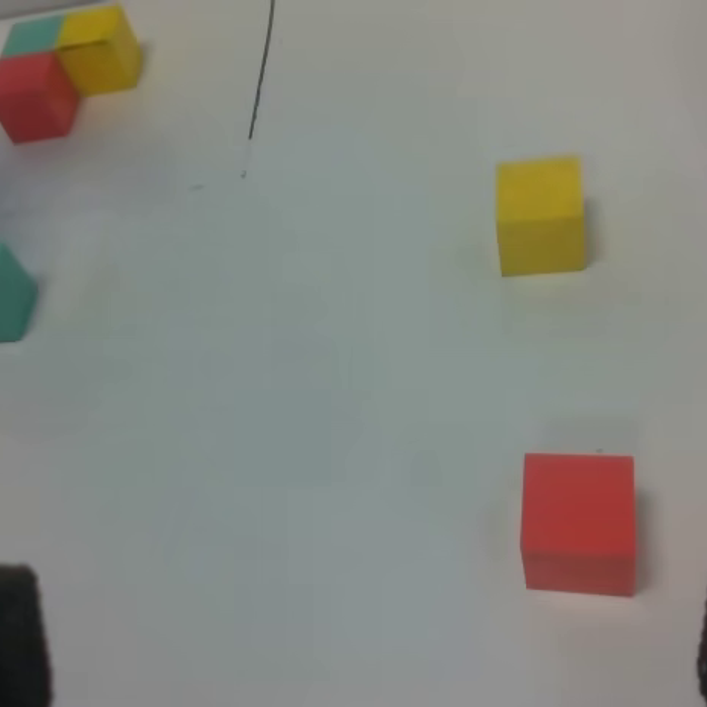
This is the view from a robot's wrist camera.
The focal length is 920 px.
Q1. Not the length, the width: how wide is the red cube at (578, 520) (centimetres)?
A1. About 3.7 cm, judging by the image.

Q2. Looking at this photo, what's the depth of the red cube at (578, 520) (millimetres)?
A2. Looks like 312 mm.

